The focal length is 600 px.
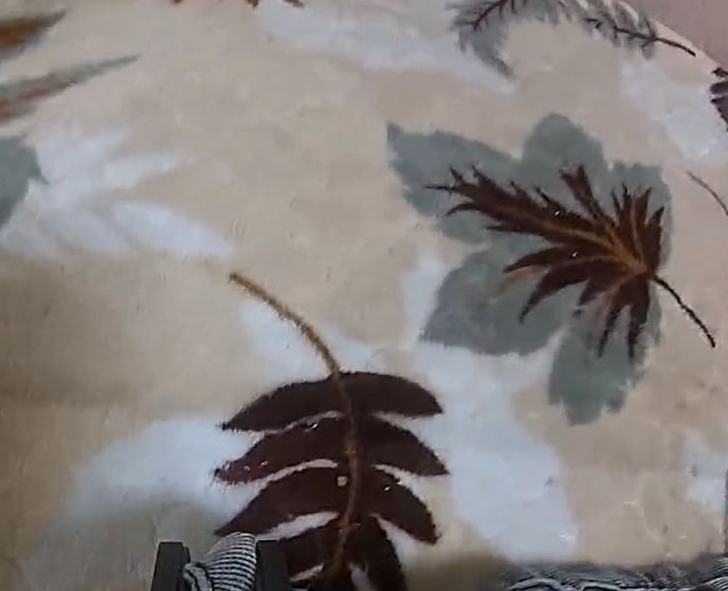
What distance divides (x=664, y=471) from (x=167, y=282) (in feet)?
0.59

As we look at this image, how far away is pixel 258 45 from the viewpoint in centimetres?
22.3

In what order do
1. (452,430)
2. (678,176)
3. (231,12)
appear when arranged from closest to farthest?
1. (452,430)
2. (231,12)
3. (678,176)

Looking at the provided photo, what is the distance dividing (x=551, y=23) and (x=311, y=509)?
1.005ft

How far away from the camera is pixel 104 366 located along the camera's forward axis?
5.44 inches

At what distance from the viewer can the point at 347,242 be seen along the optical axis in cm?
18.7

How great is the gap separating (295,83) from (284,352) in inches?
4.41

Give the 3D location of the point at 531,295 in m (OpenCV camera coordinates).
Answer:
(0.059, -0.002, 0.205)

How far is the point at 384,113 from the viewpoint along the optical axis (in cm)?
22.5

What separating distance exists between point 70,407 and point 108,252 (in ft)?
0.15

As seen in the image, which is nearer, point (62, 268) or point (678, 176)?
point (62, 268)

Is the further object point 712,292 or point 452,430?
point 712,292

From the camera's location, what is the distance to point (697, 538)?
18.9 centimetres

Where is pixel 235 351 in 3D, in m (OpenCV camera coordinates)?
(-0.034, 0.015, 0.155)

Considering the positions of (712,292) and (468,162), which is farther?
(712,292)

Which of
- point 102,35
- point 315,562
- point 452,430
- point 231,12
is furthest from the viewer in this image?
point 231,12

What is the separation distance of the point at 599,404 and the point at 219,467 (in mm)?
130

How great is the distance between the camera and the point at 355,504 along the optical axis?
0.485ft

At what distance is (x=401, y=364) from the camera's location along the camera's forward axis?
0.565ft

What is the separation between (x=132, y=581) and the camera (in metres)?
0.12

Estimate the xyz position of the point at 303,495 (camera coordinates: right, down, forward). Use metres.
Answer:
(-0.014, 0.050, 0.144)

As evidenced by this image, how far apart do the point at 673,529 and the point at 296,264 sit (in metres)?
0.16

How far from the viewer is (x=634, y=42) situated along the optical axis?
1.183 ft
